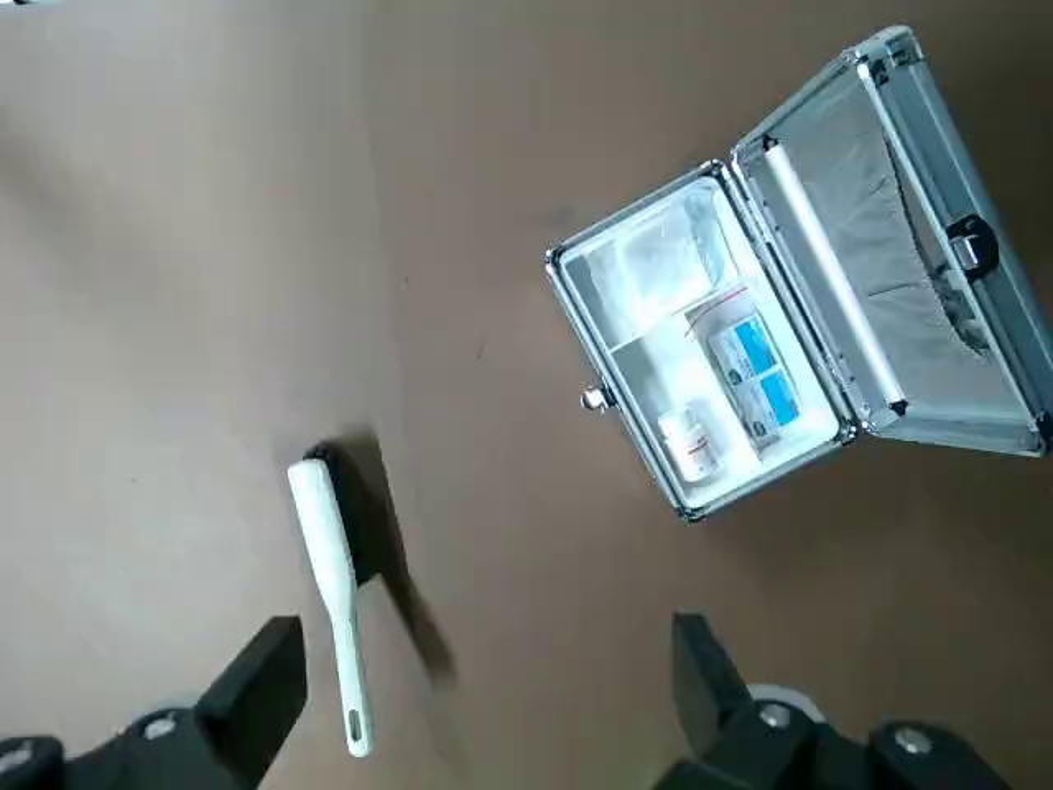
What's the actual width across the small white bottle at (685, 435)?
3.4 cm
